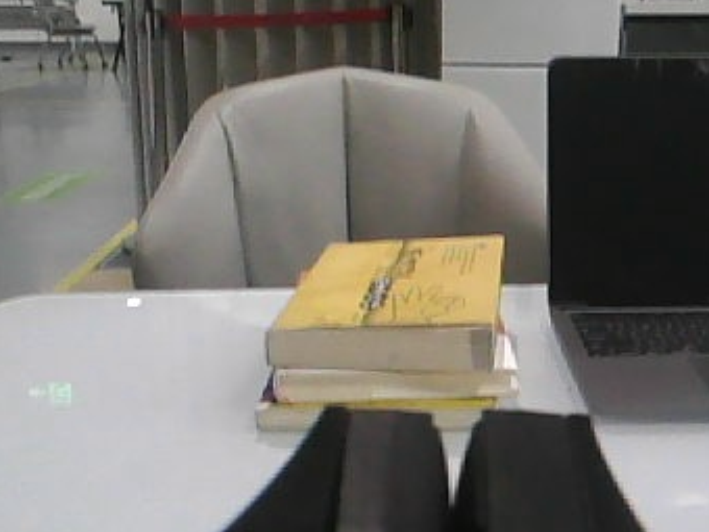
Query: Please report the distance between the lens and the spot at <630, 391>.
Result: 26.4 in
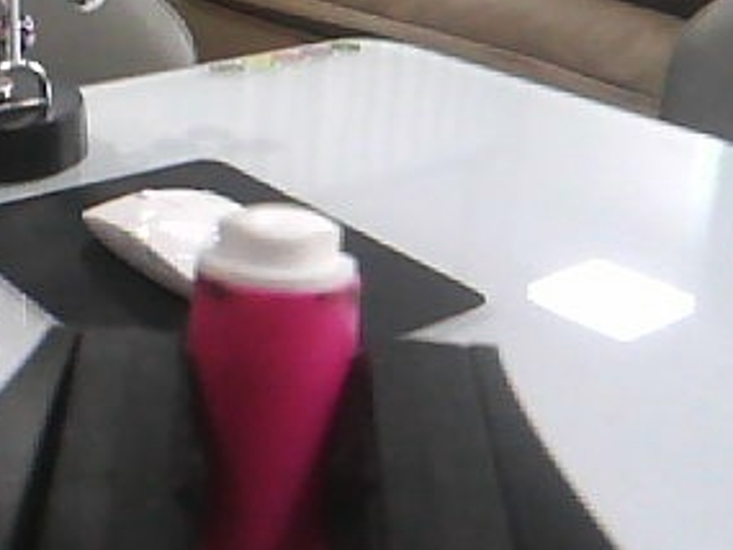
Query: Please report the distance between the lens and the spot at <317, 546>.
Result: 4.4 in
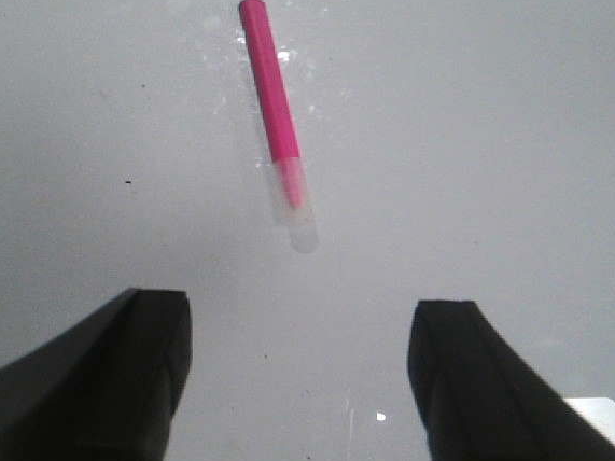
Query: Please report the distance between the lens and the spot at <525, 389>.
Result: 3.4 in
